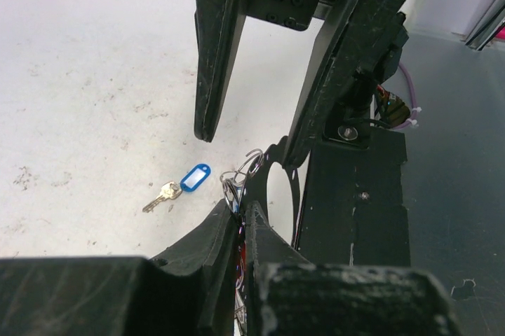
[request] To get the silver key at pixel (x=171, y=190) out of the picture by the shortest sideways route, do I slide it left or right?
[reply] Left
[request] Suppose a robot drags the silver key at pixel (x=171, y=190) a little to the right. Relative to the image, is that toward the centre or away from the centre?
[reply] Toward the centre
